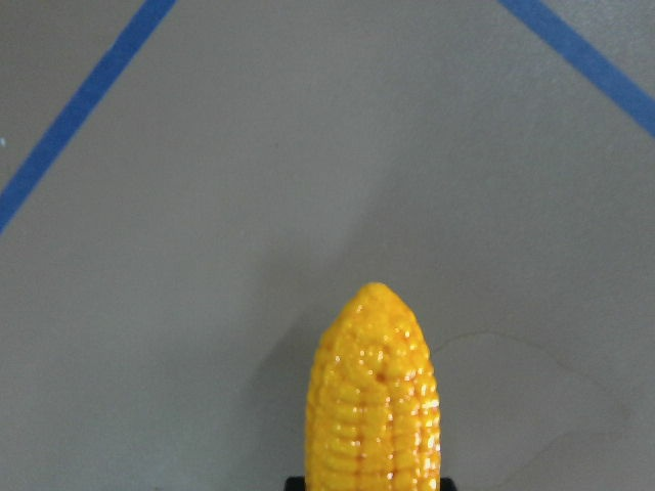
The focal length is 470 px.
1. How far away does the spot at (168, 317) sit from the point where this was shot?
[A] 19.9 cm
[B] 30.5 cm
[C] 46.6 cm
[D] 71.3 cm
[A] 19.9 cm
2. How far away does the spot at (538, 59) sit from the point where this was shot?
[A] 18.4 cm
[B] 42.3 cm
[C] 64.3 cm
[D] 27.9 cm
[A] 18.4 cm
3. How far away does the spot at (370, 394) sit from the point where this was shot?
[A] 8.4 cm
[B] 14.8 cm
[B] 14.8 cm
4. How far away does the spot at (238, 83) sit from the point where this was shot?
[A] 10.6 cm
[B] 33.9 cm
[C] 19.0 cm
[D] 5.9 cm
[C] 19.0 cm
5. How far away does the spot at (396, 237) sit from the point where this was shot?
[A] 27.2 cm
[B] 19.2 cm
[C] 38.5 cm
[B] 19.2 cm
6. How far away does the spot at (596, 288) sit from the point where this was shot?
[A] 26.9 cm
[B] 38.1 cm
[C] 13.4 cm
[D] 19.0 cm
[D] 19.0 cm
7. depth of the spot at (89, 233)
[A] 42.4 cm
[B] 91.0 cm
[C] 19.8 cm
[D] 195.1 cm
[C] 19.8 cm
